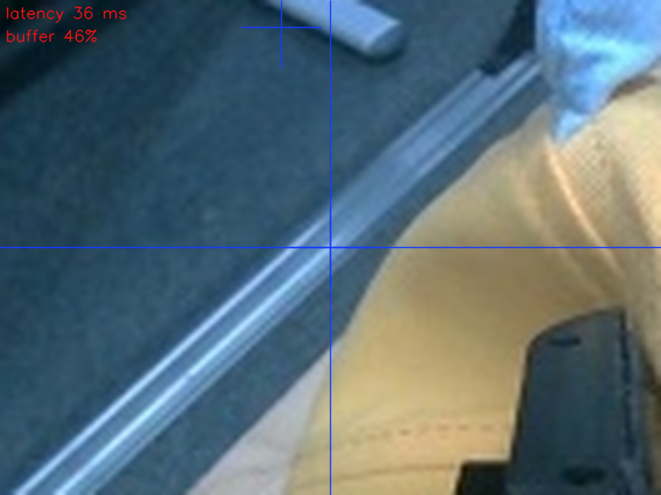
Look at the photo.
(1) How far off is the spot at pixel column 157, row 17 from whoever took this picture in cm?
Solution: 183
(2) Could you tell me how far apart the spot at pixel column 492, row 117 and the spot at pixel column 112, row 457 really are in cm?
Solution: 63
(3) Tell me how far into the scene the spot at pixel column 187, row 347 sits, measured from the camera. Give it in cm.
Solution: 136
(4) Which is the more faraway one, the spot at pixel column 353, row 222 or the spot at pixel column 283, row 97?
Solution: spot at pixel column 283, row 97
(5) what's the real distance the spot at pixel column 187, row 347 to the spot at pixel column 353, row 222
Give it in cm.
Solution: 25
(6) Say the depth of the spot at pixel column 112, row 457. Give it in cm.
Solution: 129
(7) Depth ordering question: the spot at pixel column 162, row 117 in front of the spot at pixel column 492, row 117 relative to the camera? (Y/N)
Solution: N
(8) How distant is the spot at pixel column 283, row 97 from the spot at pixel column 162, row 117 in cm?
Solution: 18
